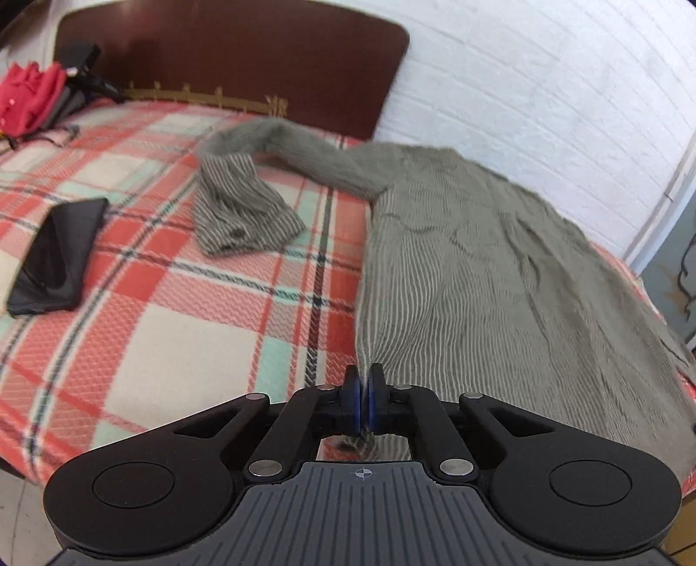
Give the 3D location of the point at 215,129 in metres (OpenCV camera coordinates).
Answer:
(-0.223, -0.253, 0.419)

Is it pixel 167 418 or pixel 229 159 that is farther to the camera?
pixel 229 159

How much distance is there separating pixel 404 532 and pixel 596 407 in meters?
0.28

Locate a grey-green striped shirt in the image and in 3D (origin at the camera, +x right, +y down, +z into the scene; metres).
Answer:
[470,270], at (0.109, -0.023, 0.311)

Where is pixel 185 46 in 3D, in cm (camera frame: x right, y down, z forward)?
(-33.6, -47.4, 41.8)

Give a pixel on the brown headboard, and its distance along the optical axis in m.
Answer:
(235,61), 0.455 m

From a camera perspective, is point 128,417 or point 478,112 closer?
point 128,417

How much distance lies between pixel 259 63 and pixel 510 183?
0.54 metres

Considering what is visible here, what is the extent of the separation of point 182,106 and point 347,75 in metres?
0.32

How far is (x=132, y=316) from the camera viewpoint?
16.9 centimetres

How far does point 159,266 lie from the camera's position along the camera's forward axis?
20.6 cm

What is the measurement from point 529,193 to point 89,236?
2.261 feet

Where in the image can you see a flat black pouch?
(57, 257)

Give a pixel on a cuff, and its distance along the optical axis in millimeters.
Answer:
(248, 218), 254 millimeters

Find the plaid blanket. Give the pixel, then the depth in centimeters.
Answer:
(183, 348), 16.8 centimeters

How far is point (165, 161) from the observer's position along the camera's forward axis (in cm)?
31.8

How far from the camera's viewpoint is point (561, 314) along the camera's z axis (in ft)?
1.03

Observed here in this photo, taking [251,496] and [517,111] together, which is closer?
[251,496]

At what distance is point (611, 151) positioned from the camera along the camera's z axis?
0.54 m

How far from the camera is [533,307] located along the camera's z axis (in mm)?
311

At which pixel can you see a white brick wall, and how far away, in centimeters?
[544,87], 47.7 centimeters

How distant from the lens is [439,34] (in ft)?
1.43

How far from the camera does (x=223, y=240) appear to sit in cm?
23.1
